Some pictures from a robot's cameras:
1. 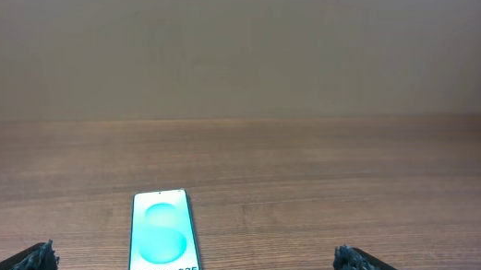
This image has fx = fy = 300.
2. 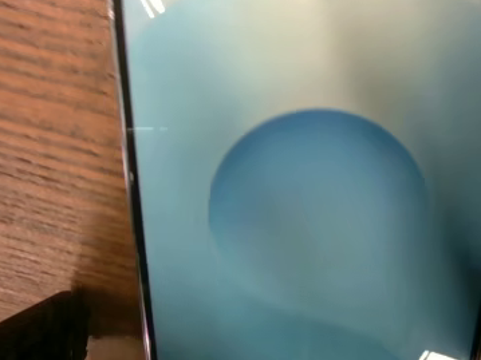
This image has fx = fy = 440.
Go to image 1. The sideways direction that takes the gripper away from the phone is right.
